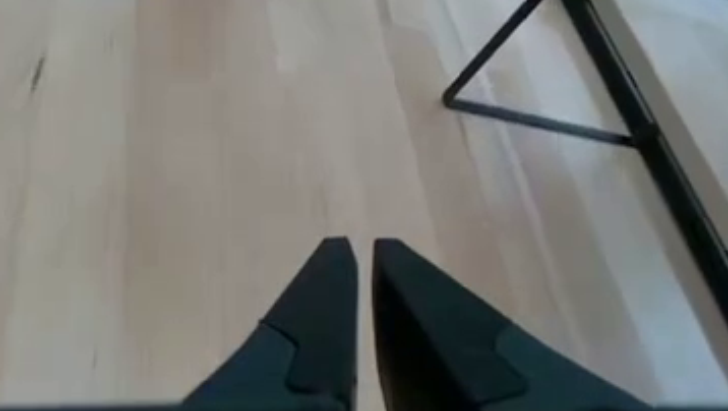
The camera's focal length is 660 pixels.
**depth check: the surface at 430,155 vs the surface at 495,76, which is farther**
The surface at 495,76

**Is the surface at 188,247 more than 10 cm from where the picture was taken?**
Yep

**For the log: distance between the surface at 251,300 and the surface at 430,155?**
18.0 cm

**What depth would a depth sensor at the camera report for the surface at 251,300?**
32.9 cm

**Find the distance between the surface at 692,324 and the camera.**
48.8 cm

